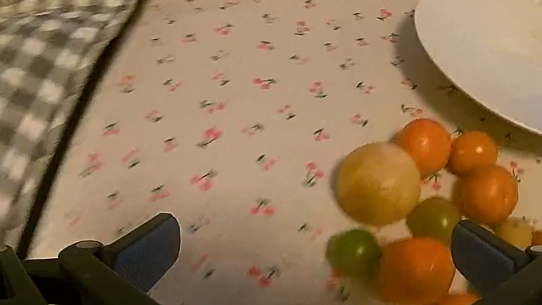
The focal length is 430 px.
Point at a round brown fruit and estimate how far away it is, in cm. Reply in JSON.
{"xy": [377, 184], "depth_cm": 23.5}
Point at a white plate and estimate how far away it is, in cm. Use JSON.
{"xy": [520, 52], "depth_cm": 37.1}
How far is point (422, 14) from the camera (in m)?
0.34
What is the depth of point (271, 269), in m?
0.23
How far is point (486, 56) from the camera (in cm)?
35.9
